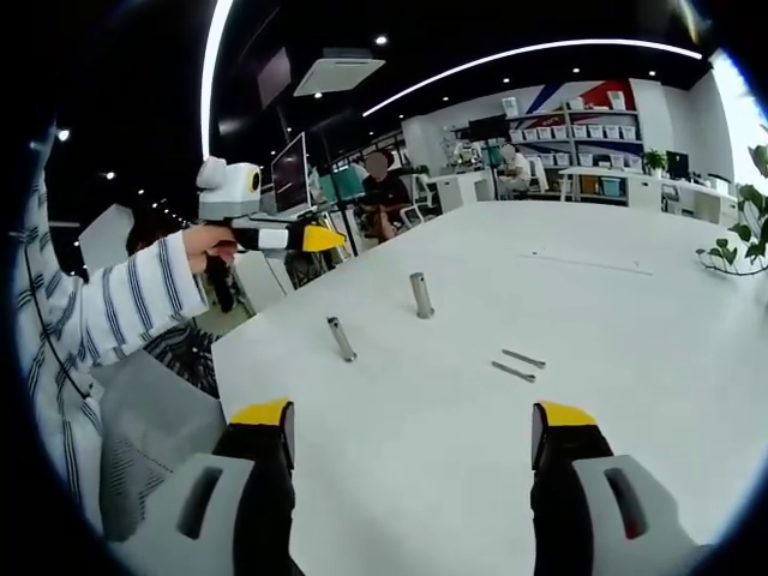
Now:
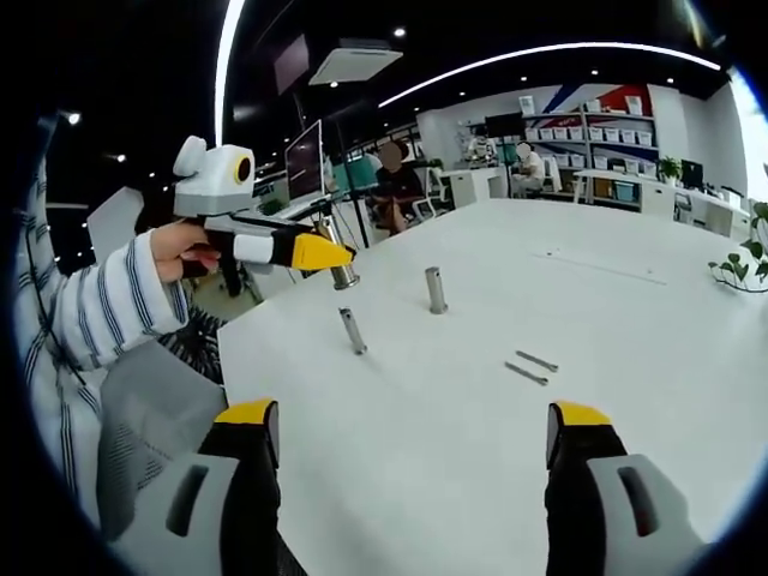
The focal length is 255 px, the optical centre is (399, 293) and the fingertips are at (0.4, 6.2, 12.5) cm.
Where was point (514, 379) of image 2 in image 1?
[501, 378]
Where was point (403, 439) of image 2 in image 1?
[393, 441]
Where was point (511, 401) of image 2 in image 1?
[498, 401]
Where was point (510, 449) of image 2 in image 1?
[497, 448]
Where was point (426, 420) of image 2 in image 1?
[415, 422]
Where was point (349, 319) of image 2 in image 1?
[337, 328]
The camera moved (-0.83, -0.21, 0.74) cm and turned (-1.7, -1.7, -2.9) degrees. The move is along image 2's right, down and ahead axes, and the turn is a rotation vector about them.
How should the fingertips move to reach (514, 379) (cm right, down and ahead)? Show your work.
In image 1: (501, 378)
Lens distortion: too large to triangulate
Depth by eye ≈ 22.2 cm
Right of the camera ≈ 11.3 cm
Down from the camera ≈ 8.4 cm
From the fingertips = (right, down, depth) − fingertips = (11.3, 8.4, 22.2) − (0.4, 6.2, 12.5) = (10.9, 2.2, 9.7) cm
Would the fingertips close on that exact spot? no
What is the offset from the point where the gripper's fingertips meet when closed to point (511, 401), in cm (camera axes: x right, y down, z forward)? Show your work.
In image 1: (498, 401)
Lens distortion: too large to triangulate
Depth by eye ≈ 20.1 cm
Right of the camera ≈ 10.2 cm
Down from the camera ≈ 9.8 cm
From the fingertips = (right, down, depth) − fingertips = (10.2, 9.8, 20.1) − (0.4, 6.2, 12.5) = (9.8, 3.6, 7.6) cm
Would the fingertips close on that exact spot? no
